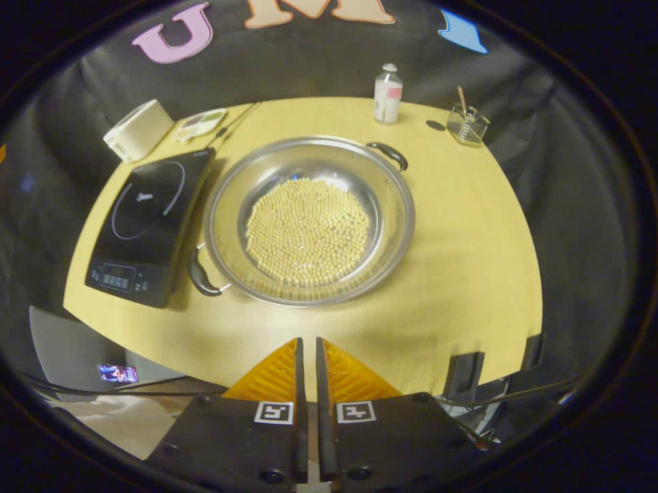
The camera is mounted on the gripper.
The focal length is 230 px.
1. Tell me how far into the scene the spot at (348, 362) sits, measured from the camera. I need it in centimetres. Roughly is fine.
11
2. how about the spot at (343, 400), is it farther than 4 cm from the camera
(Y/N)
Y.
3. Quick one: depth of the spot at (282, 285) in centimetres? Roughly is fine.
28
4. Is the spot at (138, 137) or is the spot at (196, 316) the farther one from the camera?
spot at (138, 137)
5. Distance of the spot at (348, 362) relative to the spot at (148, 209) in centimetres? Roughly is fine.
44
